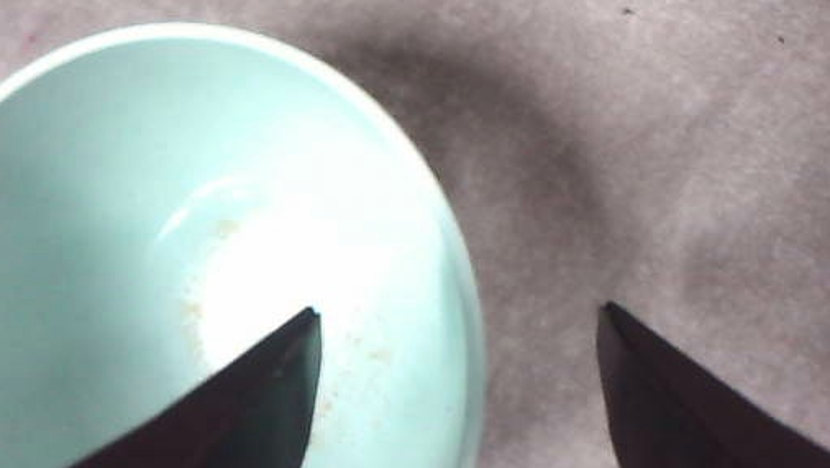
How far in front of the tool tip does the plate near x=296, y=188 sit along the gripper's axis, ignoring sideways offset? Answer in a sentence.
Along the tool axis, the plate near x=296, y=188 sits beyond the tool tip by 55 mm.

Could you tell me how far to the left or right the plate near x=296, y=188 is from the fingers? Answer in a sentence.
With respect to the gripper tips, the lateral displacement of the plate near x=296, y=188 is 38 mm to the left.

